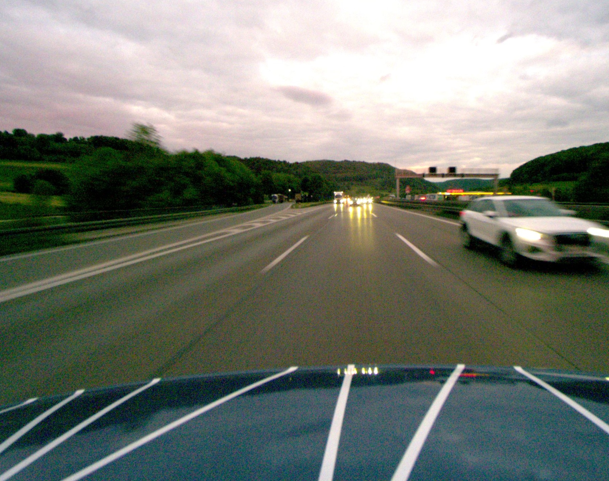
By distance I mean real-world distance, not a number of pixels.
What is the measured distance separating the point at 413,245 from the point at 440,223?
199cm

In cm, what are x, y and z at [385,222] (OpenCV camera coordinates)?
(507, -108, 1958)

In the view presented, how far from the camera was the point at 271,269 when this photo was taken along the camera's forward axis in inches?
326

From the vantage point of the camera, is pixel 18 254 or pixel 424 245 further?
pixel 18 254

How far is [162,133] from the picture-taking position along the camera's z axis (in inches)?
2379

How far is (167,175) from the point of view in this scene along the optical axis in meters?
45.2

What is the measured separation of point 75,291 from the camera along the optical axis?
725 cm

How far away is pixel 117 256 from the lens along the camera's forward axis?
11618mm

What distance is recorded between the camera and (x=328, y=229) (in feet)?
57.8

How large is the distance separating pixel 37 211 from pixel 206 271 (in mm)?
16605

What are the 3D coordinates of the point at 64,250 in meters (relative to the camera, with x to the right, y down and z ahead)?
(-8.80, 0.27, 13.76)

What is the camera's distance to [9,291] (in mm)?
7635

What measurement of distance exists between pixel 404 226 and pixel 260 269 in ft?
34.8

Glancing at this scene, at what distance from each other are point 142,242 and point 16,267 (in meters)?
4.81

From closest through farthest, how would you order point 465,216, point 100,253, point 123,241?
1. point 465,216
2. point 100,253
3. point 123,241

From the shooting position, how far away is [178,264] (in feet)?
31.9

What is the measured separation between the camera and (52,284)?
803cm

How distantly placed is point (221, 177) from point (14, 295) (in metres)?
43.9

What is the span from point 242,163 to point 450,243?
6441cm

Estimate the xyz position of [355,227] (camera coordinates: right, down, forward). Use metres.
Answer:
(2.92, -0.74, 17.96)

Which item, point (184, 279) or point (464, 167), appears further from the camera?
point (464, 167)

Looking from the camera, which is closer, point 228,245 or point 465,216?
point 465,216

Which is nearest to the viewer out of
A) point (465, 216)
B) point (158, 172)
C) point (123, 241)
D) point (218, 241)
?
point (465, 216)
